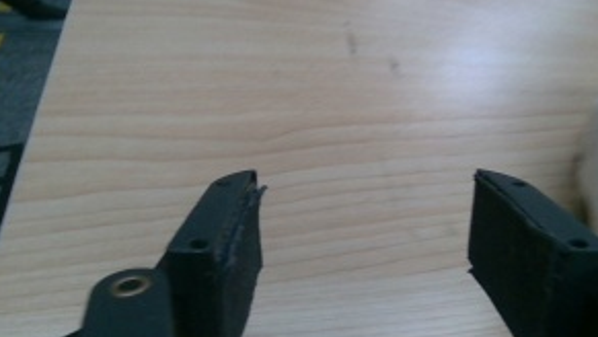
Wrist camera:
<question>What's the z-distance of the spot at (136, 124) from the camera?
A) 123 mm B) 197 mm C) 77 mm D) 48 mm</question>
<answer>B)</answer>
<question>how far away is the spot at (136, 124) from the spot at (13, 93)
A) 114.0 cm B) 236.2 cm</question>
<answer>A)</answer>
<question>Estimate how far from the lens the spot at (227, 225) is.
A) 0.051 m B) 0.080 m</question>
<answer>B)</answer>
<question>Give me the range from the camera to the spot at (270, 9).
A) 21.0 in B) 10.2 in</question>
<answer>B)</answer>
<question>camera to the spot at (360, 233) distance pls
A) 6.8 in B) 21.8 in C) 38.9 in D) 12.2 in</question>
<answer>A)</answer>
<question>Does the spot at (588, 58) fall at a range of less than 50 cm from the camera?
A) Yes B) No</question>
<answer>A)</answer>
